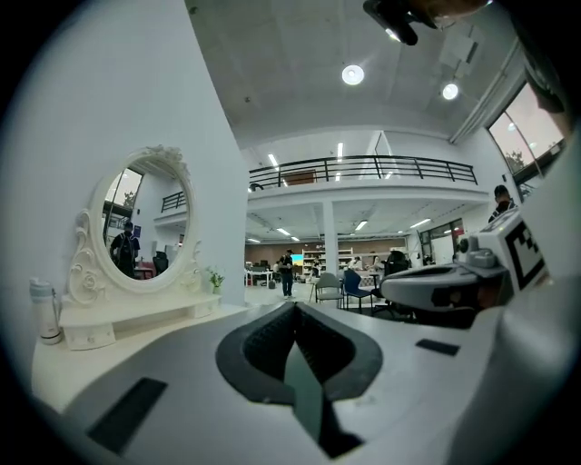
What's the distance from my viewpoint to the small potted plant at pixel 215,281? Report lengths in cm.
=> roughly 76.6 cm
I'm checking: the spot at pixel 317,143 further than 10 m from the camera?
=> no
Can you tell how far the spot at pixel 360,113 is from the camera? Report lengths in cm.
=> roughly 305.2 cm
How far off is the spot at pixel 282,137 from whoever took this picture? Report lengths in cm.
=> roughly 400.6 cm
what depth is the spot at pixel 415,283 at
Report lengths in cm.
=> roughly 10.1 cm
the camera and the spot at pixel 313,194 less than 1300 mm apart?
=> no
